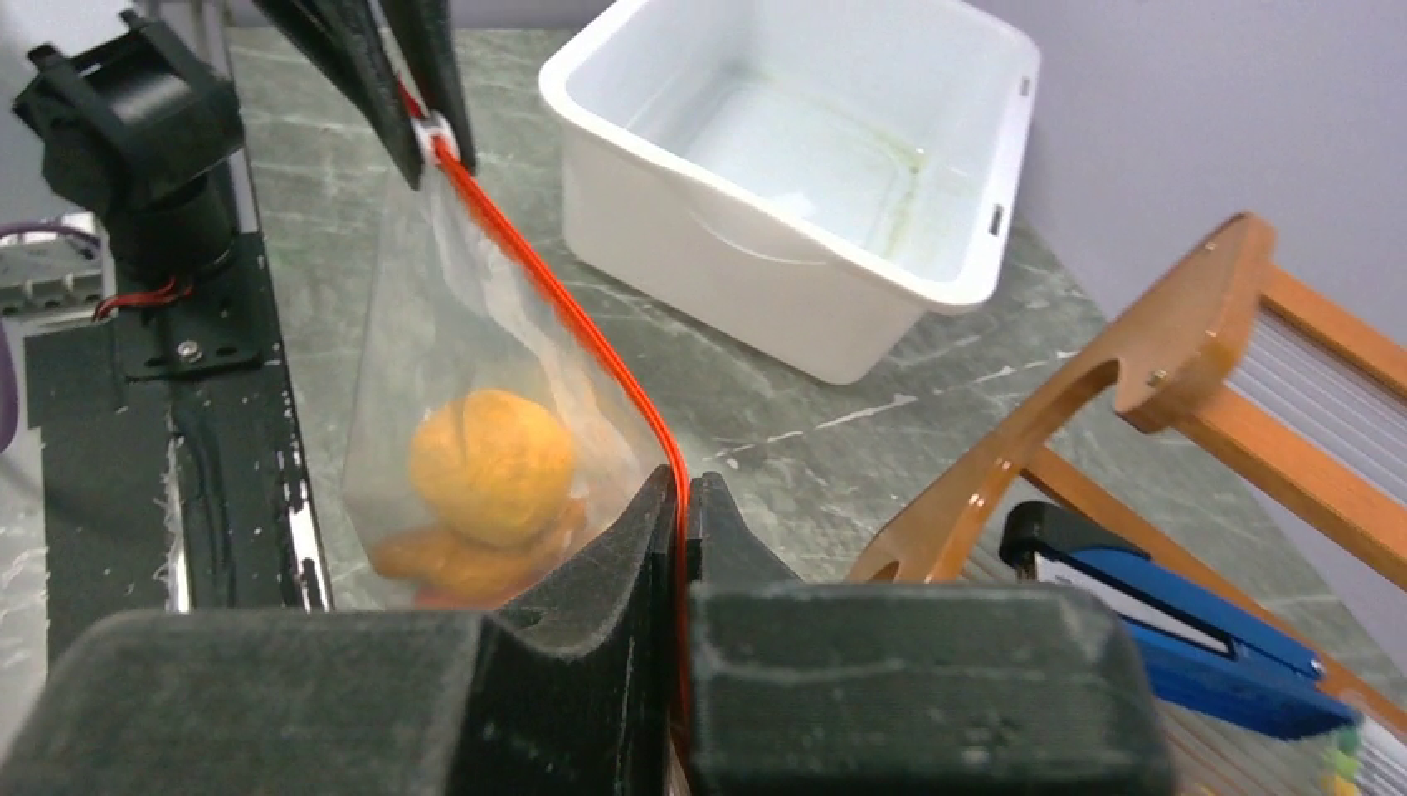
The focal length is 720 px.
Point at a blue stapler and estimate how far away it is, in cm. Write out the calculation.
Position in the image: (1233, 670)
Edge pixels: (1002, 536), (1332, 731)
Apparent size = sqrt((1332 - 1002)^2 + (731 - 536)^2) = 383 px
True size: about 15.7 cm
Distance = focal length * true size / apparent size = 720 * 15.7 / 383 = 29.5 cm
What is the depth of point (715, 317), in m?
0.538
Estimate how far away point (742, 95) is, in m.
0.749
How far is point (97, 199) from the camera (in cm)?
37.4
